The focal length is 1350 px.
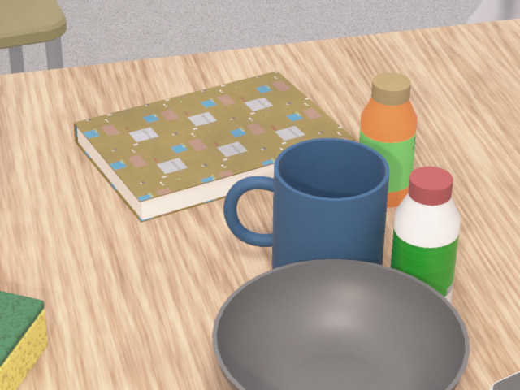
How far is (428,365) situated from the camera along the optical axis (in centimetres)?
90.7

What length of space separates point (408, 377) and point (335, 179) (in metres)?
0.183

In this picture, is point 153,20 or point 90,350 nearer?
point 90,350

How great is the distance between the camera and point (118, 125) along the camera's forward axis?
3.777 feet

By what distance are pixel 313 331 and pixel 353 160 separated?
14.3 cm

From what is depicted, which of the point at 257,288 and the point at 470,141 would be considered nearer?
the point at 257,288

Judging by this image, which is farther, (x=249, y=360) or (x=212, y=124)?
(x=212, y=124)

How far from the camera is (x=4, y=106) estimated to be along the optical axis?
1.217 metres

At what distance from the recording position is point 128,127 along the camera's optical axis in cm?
114.9

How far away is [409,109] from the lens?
3.455 feet

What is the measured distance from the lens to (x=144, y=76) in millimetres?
1265

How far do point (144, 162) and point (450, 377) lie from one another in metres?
0.346

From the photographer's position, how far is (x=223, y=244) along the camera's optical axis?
104.5 cm

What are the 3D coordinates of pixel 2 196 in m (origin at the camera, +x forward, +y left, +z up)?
(1.096, 0.209, -0.001)

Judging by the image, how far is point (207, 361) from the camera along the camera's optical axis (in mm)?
931

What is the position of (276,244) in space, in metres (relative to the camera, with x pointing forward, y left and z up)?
(0.994, -0.012, -0.036)

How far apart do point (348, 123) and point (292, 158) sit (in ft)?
0.672
